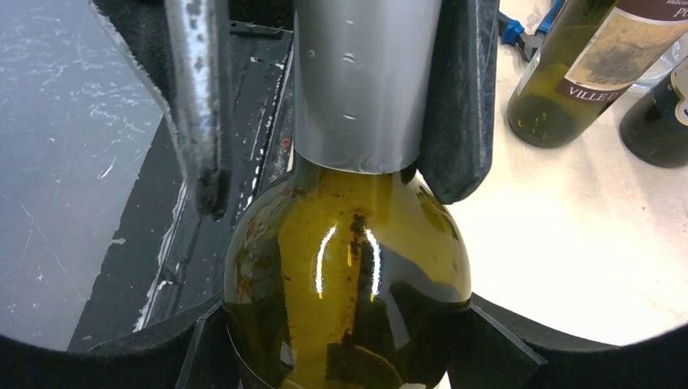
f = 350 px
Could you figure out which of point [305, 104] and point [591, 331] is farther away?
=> point [591, 331]
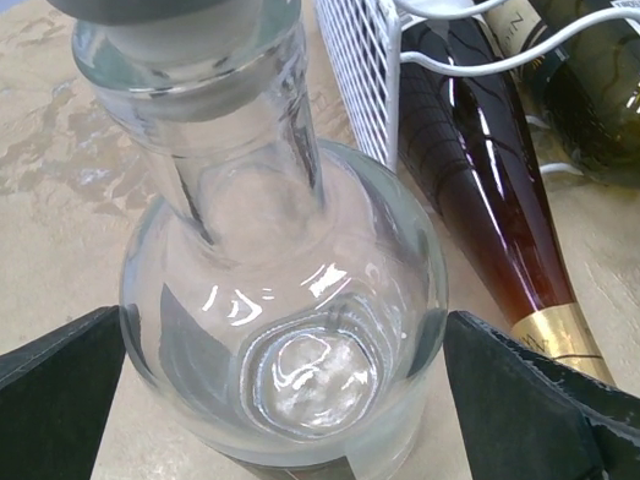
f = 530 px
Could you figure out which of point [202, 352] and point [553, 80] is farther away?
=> point [553, 80]
